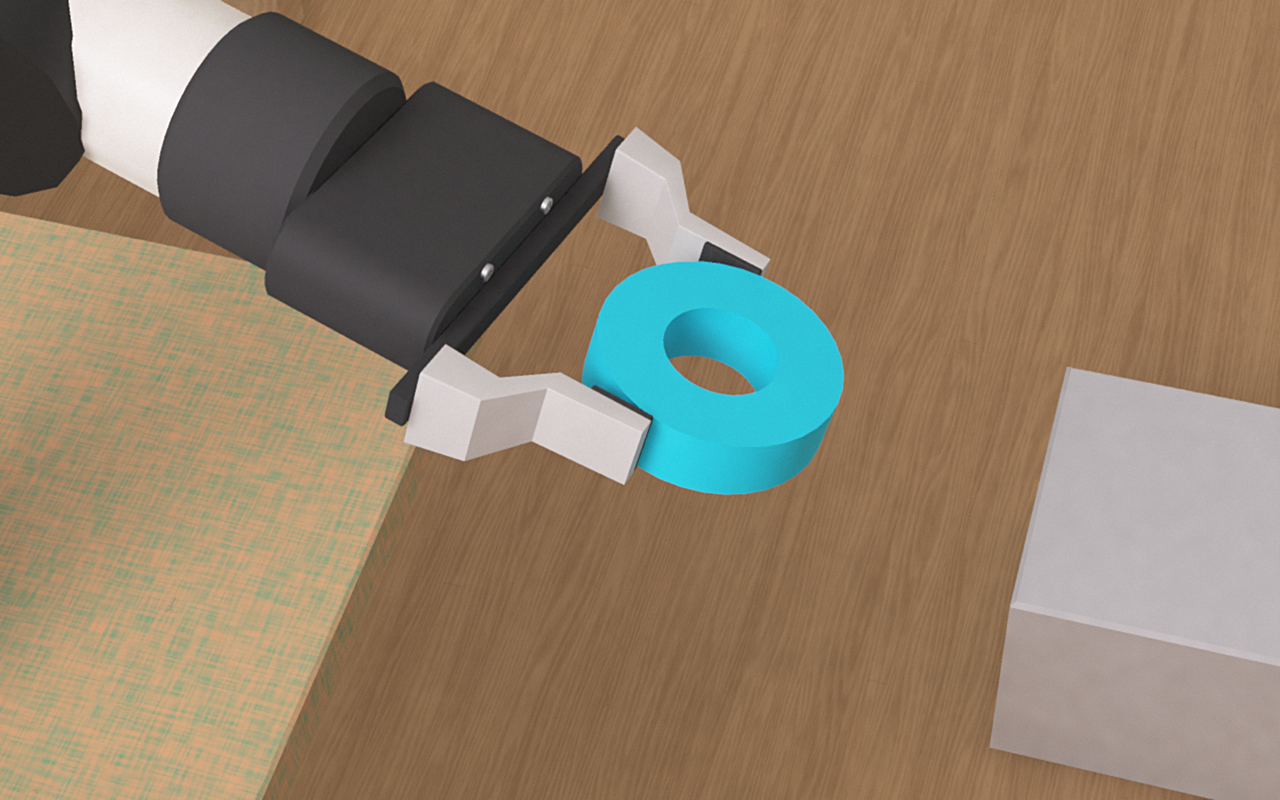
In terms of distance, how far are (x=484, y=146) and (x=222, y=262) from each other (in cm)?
52.6

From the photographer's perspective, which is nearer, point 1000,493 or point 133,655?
point 133,655

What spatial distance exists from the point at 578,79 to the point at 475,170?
1890mm

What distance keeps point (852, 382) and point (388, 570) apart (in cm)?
47.7

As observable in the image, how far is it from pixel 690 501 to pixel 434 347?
61.80 inches

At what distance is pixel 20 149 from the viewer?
656mm

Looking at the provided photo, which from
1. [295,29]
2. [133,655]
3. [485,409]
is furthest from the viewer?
[133,655]

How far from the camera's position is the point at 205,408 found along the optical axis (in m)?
1.099

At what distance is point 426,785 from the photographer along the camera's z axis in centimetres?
200.6

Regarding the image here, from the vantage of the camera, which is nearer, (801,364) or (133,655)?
(801,364)

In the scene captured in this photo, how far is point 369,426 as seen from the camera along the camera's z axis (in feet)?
3.568

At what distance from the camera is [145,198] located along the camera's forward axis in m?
2.439

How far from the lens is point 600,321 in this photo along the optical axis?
2.049 ft

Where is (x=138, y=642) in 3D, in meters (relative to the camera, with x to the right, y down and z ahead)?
(-0.218, 0.105, 1.022)

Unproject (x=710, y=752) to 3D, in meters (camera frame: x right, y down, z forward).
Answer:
(0.060, 0.302, 2.013)

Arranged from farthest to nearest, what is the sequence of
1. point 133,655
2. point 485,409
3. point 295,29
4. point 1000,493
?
point 1000,493 → point 133,655 → point 295,29 → point 485,409

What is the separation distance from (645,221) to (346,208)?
9.7cm

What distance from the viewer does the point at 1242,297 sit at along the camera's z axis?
2290 mm

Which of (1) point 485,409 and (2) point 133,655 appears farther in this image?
(2) point 133,655

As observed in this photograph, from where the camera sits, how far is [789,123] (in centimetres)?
246.1

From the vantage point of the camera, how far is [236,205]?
63.0 centimetres

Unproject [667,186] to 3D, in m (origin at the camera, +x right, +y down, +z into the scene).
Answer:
(0.008, -0.060, 0.665)
